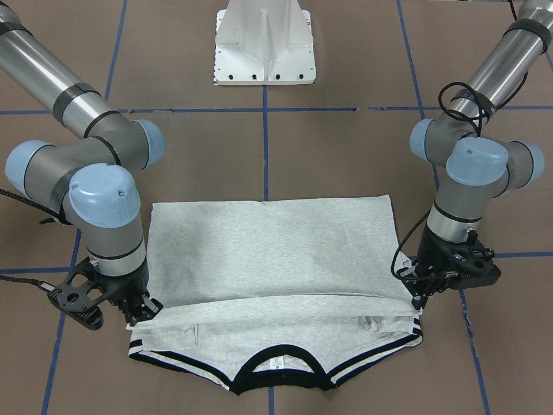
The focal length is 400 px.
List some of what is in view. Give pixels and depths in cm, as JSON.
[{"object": "grey cartoon print t-shirt", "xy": [238, 286], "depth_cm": 80.4}]
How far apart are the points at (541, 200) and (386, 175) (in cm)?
36.5
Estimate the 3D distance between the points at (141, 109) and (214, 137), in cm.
19.8
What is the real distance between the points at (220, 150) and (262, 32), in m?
0.299
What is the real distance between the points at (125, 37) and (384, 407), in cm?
109.5
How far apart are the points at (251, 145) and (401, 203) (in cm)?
37.9
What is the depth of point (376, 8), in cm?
117.9
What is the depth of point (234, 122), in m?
0.978
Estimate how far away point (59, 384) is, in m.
0.724
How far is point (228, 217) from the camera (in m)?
0.859
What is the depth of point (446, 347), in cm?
77.8
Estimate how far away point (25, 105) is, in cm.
97.2
